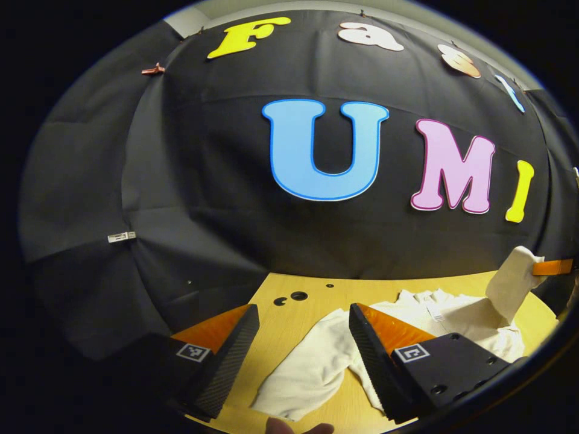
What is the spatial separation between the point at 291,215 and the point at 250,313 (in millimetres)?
460

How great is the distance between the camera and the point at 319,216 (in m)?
0.553

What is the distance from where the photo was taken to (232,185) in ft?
1.806

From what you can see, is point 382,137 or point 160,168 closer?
point 382,137

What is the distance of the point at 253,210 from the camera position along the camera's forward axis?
57.7 centimetres

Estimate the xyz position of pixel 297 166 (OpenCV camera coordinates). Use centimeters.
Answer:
(2.0, -15.2, 48.9)

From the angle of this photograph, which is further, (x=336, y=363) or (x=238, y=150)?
(x=238, y=150)

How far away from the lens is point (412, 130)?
0.399m

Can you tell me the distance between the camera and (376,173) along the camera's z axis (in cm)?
46.3

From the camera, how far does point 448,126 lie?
1.169ft

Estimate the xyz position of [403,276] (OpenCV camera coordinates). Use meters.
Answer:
(0.422, 0.254, 0.594)

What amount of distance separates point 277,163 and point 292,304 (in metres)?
0.466

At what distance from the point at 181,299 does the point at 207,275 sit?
15.5cm

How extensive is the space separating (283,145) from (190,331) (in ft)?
1.599

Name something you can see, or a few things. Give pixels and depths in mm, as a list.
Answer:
- table (305,313): 488 mm

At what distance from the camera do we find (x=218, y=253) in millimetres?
639

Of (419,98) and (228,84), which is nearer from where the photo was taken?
(419,98)

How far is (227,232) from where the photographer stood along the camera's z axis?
0.620m
